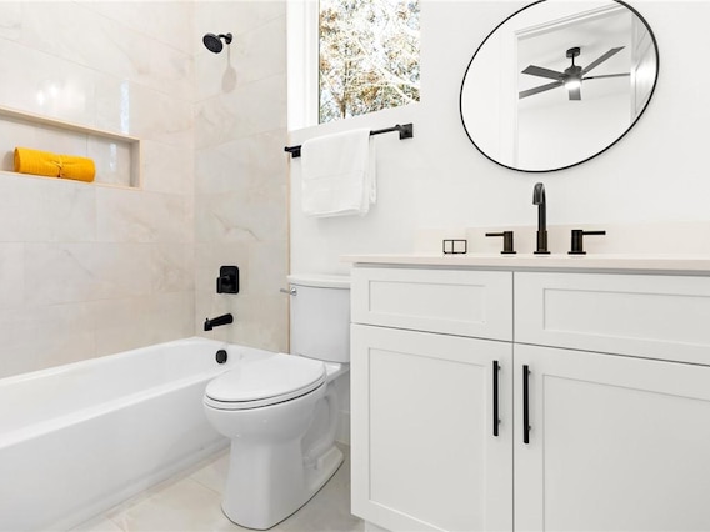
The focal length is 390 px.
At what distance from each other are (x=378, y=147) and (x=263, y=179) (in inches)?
27.4

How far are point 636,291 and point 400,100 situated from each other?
4.49 feet

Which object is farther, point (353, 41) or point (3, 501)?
point (353, 41)

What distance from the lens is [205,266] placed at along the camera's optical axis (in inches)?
92.1

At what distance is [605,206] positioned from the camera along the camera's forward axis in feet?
4.39

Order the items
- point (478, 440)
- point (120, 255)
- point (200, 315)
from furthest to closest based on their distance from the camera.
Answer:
point (200, 315)
point (120, 255)
point (478, 440)

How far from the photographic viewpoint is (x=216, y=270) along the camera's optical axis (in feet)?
7.50

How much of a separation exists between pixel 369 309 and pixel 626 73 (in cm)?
115

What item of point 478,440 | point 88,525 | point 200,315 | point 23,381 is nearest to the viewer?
point 478,440

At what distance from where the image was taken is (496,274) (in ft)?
3.29

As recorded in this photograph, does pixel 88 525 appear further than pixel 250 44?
No

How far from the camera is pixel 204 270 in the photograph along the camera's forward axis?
235 centimetres

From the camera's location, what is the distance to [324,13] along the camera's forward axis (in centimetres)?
208

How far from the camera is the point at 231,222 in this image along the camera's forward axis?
2208mm

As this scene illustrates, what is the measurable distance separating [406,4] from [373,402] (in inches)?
70.9

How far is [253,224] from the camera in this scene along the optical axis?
2.14 m

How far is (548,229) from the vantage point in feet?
4.65

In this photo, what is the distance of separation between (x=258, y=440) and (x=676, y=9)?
190 cm

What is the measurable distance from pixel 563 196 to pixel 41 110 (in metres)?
2.22

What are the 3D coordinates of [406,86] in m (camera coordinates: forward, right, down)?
(1.84, 0.24, -0.85)

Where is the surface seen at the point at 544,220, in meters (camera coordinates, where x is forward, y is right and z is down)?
(1.24, 0.59, -0.14)

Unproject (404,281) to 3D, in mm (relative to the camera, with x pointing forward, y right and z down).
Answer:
(1129, 141, 45)
